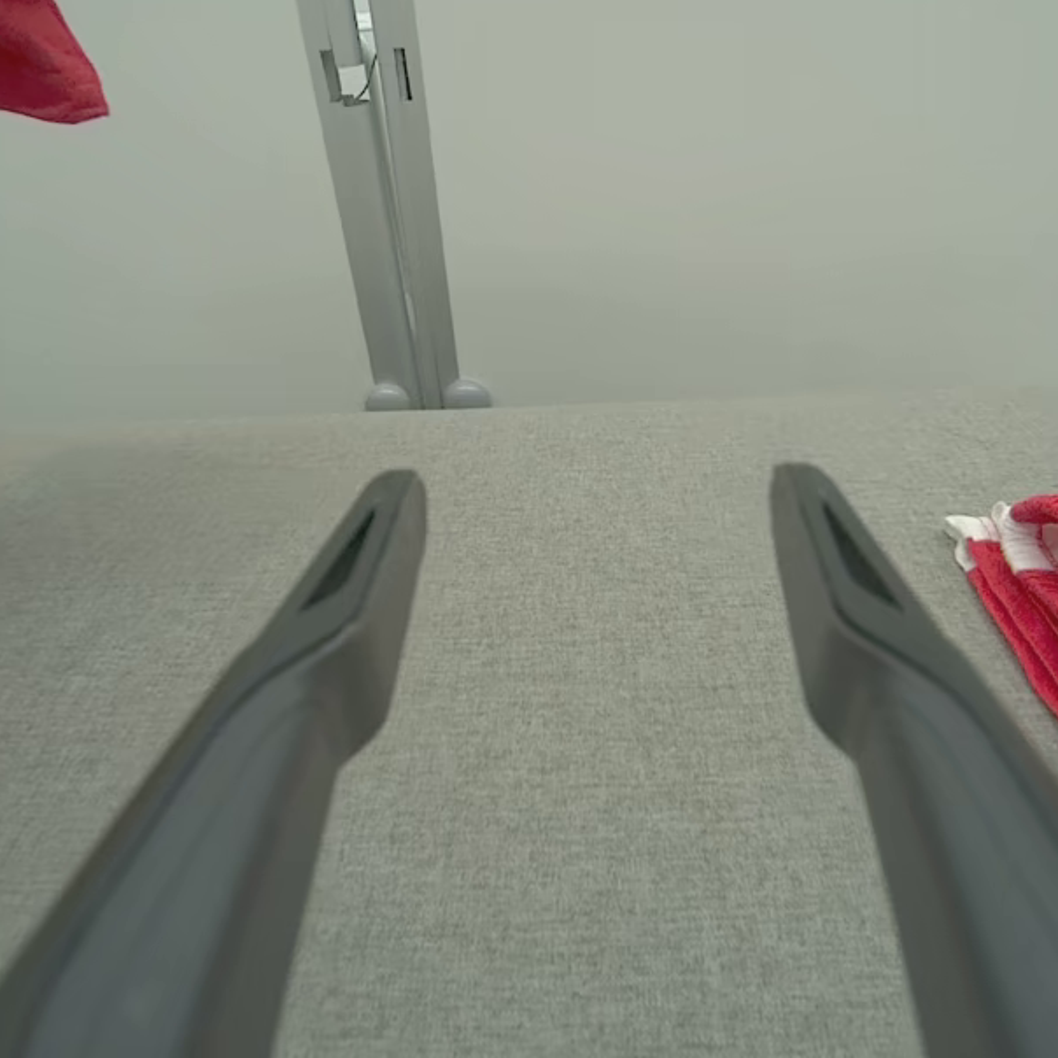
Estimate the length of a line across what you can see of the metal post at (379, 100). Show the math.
Real size ≈ 7.9 cm
Edges: (318, 111), (423, 93)
Apparent size = sqrt((423 - 318)^2 + (111 - 93)^2) = 107 px
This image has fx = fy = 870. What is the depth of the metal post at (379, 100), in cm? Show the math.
Distance from the camera = focal length * real size / apparent size = 870 * 7.9 / 107 = 64.2 cm
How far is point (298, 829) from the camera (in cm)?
7.1
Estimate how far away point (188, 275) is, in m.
0.698
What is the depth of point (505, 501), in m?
0.344
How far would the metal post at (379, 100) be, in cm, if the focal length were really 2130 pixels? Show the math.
Distance from the camera = focal length * real size / apparent size = 2130 * 7.9 / 107 = 157.3 cm
